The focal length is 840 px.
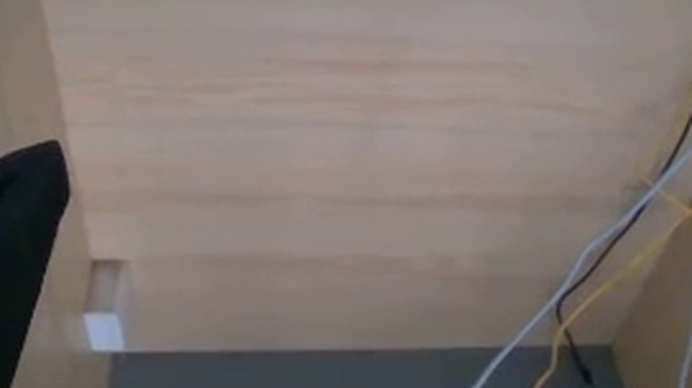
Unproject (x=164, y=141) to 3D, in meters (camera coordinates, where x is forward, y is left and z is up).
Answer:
(0.858, 0.188, 0.050)

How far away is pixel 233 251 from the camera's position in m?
0.999

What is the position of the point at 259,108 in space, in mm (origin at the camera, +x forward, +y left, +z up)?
(841, 90, 82)

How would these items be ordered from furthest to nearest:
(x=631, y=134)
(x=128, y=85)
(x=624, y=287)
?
(x=624, y=287) > (x=631, y=134) > (x=128, y=85)

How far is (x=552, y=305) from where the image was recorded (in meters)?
1.137

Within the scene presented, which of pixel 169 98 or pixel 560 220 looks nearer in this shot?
pixel 169 98

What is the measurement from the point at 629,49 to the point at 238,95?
38.7 cm

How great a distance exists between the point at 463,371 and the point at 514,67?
49.3 centimetres

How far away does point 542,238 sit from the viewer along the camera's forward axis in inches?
40.97

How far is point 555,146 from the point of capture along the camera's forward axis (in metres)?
0.926

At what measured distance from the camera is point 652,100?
2.917 feet

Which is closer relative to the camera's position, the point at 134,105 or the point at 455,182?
the point at 134,105

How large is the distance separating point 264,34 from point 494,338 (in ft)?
2.009

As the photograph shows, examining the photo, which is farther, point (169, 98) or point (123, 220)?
point (123, 220)

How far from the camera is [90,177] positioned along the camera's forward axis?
2.900 feet

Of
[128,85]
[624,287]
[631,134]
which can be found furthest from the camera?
[624,287]

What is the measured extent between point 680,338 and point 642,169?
23.2 cm

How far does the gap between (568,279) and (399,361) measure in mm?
254

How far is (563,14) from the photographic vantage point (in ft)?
2.619

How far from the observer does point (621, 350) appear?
118.7cm

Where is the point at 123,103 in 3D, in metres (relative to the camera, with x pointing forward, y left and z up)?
(0.814, 0.218, 0.085)

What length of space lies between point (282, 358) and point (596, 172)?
0.484 m

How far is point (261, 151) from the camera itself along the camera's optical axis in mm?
886
